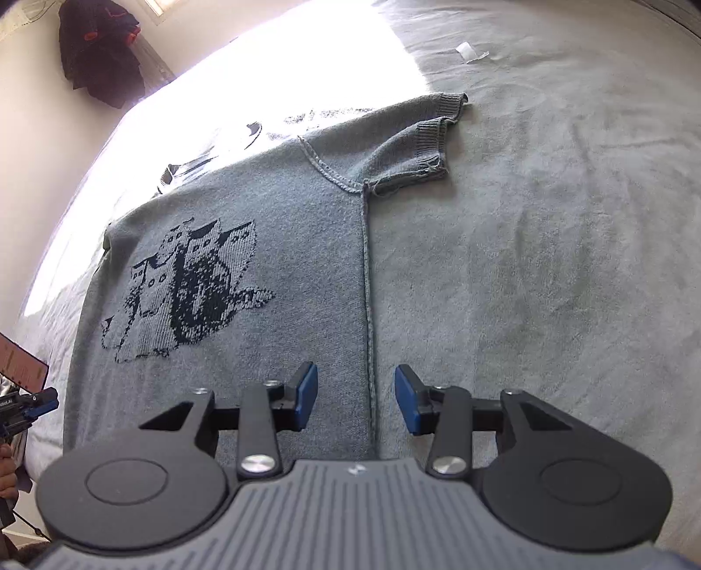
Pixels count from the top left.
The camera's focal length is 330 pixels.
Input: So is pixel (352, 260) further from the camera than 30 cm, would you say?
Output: no
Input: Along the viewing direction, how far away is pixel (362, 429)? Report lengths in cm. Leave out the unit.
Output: 16.3
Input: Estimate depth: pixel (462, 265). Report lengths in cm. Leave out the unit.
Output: 18.6
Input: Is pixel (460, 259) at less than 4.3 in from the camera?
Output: no
